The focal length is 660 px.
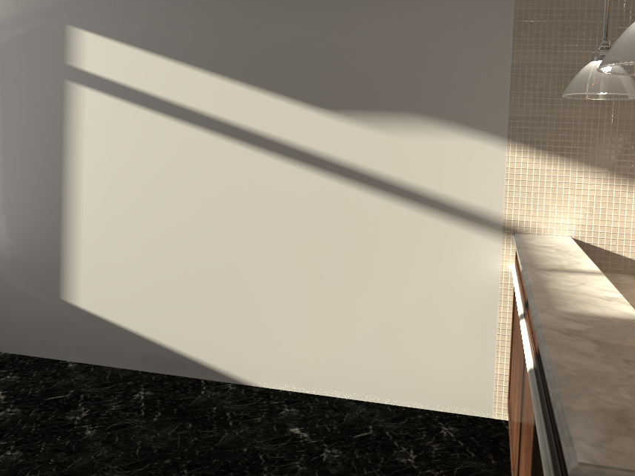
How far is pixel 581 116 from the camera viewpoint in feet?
11.8

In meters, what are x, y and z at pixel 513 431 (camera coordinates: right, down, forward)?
(0.95, 0.94, 3.29)

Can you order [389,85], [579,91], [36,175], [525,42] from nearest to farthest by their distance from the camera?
[579,91]
[525,42]
[389,85]
[36,175]

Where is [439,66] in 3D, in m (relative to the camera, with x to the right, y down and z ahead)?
(0.71, -1.00, 3.75)

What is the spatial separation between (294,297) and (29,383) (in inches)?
68.0

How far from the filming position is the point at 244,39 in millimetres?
4030

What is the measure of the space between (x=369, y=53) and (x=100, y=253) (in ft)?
7.33

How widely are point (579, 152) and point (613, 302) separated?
1711mm

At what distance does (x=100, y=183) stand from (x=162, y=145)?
0.52m

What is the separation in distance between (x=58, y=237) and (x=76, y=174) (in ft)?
1.50

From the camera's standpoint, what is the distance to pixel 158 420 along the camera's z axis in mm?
3763

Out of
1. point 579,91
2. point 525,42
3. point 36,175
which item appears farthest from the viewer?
point 36,175

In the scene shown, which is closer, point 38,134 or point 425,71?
point 425,71

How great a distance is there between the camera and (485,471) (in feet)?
10.9

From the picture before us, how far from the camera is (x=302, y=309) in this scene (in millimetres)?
4160

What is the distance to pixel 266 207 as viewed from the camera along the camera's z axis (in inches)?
163

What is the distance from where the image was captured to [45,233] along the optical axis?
180 inches

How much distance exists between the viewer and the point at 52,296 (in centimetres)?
462

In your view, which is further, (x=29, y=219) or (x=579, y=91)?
(x=29, y=219)

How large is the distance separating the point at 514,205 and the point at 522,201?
0.05 metres

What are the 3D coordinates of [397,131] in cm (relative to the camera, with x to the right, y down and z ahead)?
(48, -63, 386)

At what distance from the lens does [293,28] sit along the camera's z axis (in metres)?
3.94
